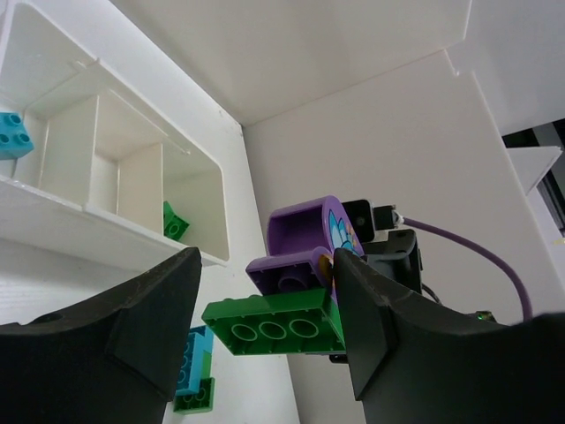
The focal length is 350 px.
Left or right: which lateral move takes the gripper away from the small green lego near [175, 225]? right
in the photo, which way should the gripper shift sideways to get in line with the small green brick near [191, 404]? left
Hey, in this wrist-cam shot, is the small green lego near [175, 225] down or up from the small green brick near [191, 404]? up
